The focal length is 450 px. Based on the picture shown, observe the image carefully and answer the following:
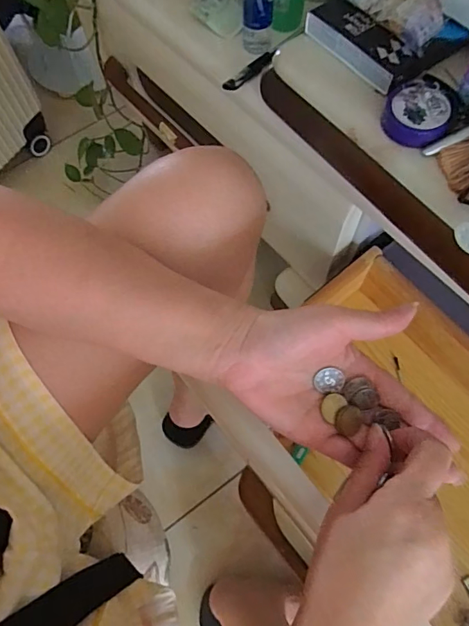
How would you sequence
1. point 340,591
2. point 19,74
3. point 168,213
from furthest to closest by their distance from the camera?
point 19,74 > point 168,213 > point 340,591

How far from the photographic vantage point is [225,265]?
36.8cm

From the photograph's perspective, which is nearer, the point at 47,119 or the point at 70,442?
the point at 70,442

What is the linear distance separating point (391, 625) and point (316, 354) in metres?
0.150

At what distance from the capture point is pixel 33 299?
28.5cm

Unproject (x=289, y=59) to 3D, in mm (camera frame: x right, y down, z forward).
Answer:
(50, -232, 414)

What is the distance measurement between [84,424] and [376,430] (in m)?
0.259

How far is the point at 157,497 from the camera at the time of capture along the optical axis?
2.391 ft

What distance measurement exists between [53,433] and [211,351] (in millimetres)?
166

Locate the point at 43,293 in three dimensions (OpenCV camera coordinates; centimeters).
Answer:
(-12.0, -1.2, 28.2)

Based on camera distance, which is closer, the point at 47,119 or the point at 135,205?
the point at 135,205

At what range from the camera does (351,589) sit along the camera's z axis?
0.244 m

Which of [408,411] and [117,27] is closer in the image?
[408,411]

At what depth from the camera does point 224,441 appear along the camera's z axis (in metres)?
0.730

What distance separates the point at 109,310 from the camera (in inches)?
11.24

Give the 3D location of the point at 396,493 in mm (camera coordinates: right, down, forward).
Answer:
(91, 101, 258)

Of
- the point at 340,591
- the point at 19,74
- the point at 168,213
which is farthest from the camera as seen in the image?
the point at 19,74

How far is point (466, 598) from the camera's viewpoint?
1.504ft

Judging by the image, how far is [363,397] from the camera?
31.1cm

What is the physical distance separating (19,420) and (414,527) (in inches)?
11.27

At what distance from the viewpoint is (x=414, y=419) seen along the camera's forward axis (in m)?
0.305

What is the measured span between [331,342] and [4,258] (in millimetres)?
209

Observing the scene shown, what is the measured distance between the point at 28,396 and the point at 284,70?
358mm
